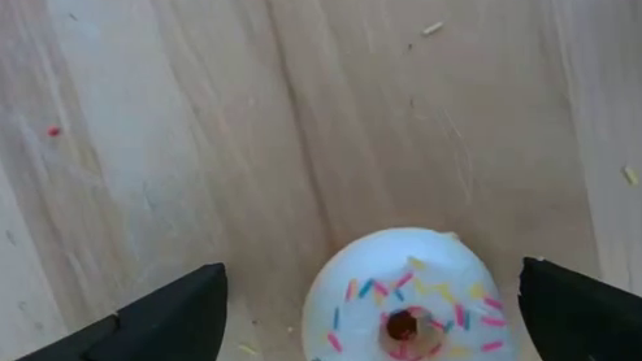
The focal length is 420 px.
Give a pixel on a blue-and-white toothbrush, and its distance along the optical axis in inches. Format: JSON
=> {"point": null, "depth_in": null}
Is a whitish donut in the frame? Format: JSON
=> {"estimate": true}
